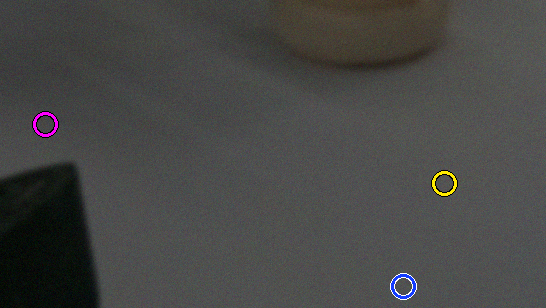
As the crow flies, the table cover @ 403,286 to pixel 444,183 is 6.1 cm.
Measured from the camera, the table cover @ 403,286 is 19.7 cm away.
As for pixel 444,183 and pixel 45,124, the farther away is pixel 45,124.
